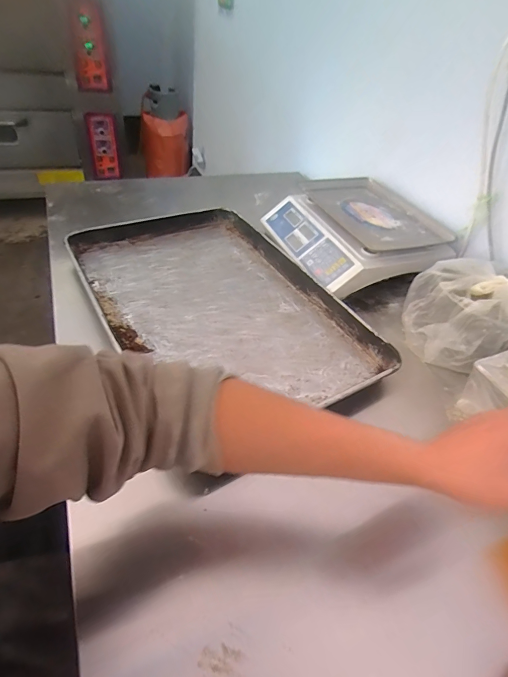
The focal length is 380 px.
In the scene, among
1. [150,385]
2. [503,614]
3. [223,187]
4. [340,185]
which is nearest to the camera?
[150,385]

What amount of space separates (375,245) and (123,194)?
2.419 ft

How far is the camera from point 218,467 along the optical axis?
332 millimetres

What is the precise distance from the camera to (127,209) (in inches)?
42.63

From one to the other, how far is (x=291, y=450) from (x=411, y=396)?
1.283 feet

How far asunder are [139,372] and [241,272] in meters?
0.569

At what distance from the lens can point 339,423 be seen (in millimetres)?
338

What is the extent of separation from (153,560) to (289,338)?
1.382ft

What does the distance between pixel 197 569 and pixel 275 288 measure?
52.7cm

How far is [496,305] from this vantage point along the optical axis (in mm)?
577

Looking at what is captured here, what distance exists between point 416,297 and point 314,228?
27.8 cm

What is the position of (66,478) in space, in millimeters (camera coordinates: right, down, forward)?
(-123, 92, 247)

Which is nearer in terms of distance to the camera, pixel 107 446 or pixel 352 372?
pixel 107 446

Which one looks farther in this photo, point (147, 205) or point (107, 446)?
point (147, 205)

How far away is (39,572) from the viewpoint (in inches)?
23.69

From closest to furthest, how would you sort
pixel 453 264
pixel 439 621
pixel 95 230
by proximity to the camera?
pixel 439 621, pixel 453 264, pixel 95 230

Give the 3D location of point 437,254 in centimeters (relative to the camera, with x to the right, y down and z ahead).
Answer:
(37.9, -17.4, 77.8)

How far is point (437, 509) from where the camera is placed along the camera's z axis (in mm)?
548

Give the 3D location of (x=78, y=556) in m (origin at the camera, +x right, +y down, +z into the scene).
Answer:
(-0.266, 0.331, 0.572)

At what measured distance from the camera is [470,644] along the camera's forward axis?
1.578ft

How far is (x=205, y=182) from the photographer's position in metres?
1.151

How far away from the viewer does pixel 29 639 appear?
539 millimetres

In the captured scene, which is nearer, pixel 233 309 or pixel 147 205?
pixel 233 309
